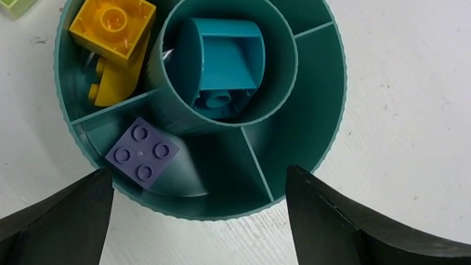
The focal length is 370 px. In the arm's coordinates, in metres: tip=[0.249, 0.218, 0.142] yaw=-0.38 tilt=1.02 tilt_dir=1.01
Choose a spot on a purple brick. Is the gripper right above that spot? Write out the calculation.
Purple brick: at (142, 152)
Spot straight below the gripper: (160, 175)
Gap right in the picture ≈ -0.016 m
Gap up in the picture ≈ 0.013 m
Picture right, in the arm's axes = (cos(yaw), sin(yaw)) = (cos(-0.38), sin(-0.38)) = (0.929, -0.371)
Picture up, in the arm's axes = (-sin(yaw), cos(yaw)) = (0.371, 0.929)
Move = gap right × picture right + gap up × picture up = -0.016 × (0.929, -0.371) + 0.013 × (0.371, 0.929) = (-0.010, 0.018) m
New position = tip + move = (0.249, 0.218) + (-0.010, 0.018) = (0.239, 0.236) m
Length of the move = √((-0.010)² + 0.018²) = 0.021 m
Lined up (within 0.02 m)? 0.021 ≥ 0.02, so no
